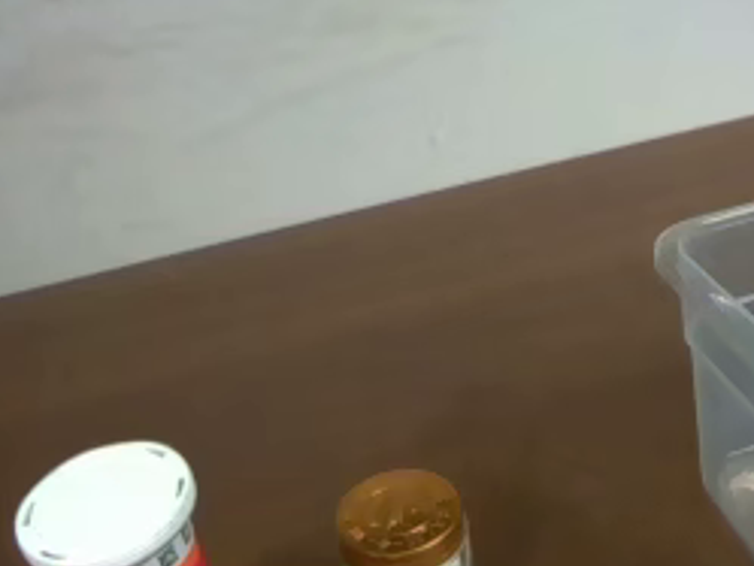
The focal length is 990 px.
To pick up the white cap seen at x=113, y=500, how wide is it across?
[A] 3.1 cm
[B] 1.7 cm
[A] 3.1 cm

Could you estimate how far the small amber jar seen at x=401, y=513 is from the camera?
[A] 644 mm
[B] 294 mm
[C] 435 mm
[B] 294 mm

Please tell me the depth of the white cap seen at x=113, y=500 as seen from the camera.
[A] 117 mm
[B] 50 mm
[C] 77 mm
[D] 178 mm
[D] 178 mm

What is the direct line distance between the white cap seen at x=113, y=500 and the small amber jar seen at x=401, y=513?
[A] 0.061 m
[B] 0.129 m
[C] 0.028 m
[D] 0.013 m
[B] 0.129 m

